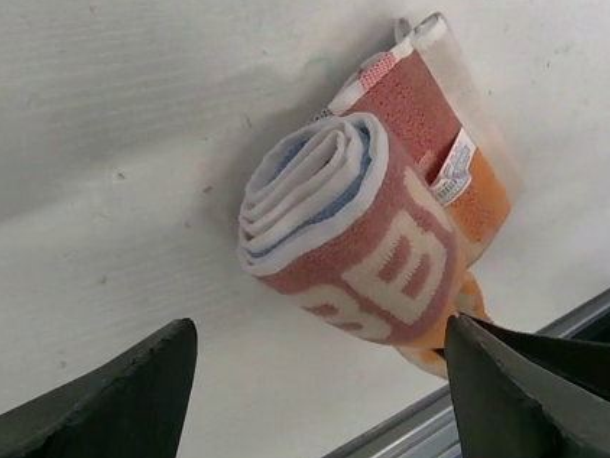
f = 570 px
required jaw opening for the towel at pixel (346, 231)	9.2 centimeters
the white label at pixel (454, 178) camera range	25.0 centimeters
